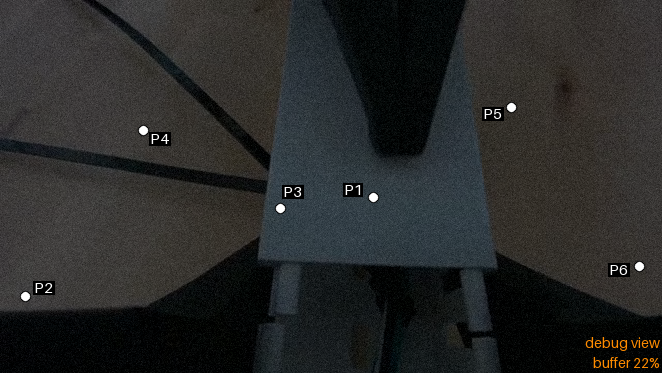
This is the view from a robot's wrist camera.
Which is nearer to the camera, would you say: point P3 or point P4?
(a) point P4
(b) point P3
(b)
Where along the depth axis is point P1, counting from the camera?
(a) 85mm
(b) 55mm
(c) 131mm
(a)
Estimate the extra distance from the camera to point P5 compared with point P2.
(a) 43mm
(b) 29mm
(b)
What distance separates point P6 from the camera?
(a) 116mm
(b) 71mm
(a)
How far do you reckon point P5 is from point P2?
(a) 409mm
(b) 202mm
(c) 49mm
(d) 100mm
(b)
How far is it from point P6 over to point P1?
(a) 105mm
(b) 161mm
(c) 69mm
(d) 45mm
(a)
